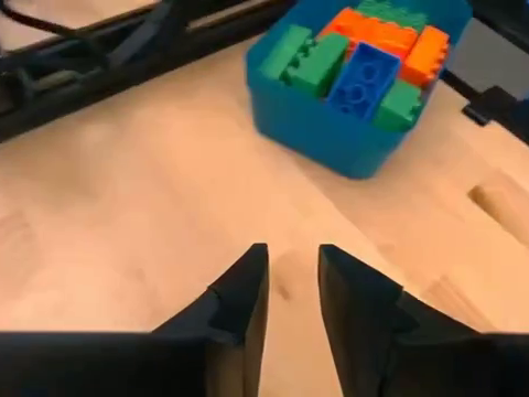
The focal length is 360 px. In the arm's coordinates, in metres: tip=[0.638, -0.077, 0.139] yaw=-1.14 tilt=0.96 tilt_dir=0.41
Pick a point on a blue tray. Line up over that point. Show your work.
Blue tray: pixel (353, 121)
Going straight down, the gripper lands at: (275, 355)
Offset right in the image ≈ 0.050 m
Offset up in the image ≈ 0.128 m
Image right, in the arm's axes = (cos(yaw), sin(yaw)) = (cos(-1.14), sin(-1.14)) = (0.418, -0.909)
Image up, in the arm's axes = (-sin(yaw), cos(yaw)) = (0.909, 0.418)
Move = offset right × image right + offset up × image up = 0.050 × (0.418, -0.909) + 0.128 × (0.909, 0.418) = (0.137, 0.008) m
Target = tip + move = (0.638, -0.077) + (0.137, 0.008) = (0.775, -0.069) m
Distance to move = √(0.137² + 0.008²) = 0.137 m
Lined up before moving (within 0.02 m)? 0.137 ≥ 0.02, so no
